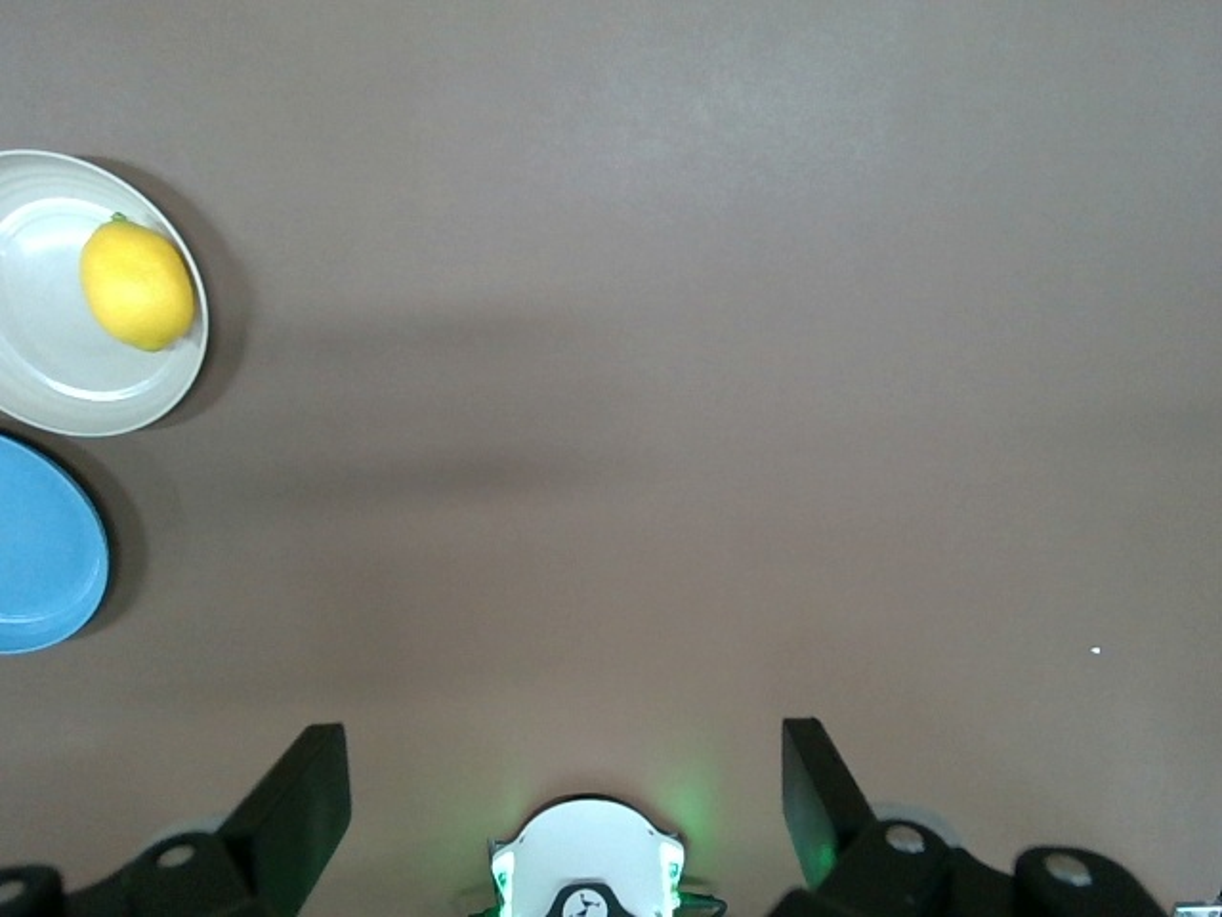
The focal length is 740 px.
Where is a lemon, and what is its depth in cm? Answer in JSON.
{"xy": [134, 272], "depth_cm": 47.6}
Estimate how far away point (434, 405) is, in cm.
57.3
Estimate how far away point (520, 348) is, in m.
0.562
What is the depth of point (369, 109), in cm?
50.5
